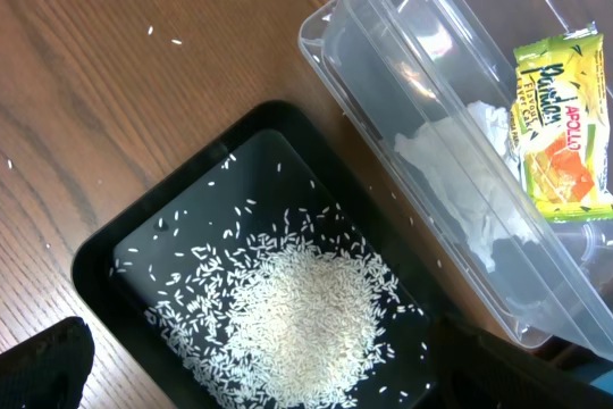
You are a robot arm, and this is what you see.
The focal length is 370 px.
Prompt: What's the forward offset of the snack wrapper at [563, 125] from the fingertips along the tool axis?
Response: ~185 mm

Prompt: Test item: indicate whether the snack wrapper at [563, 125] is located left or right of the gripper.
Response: Right

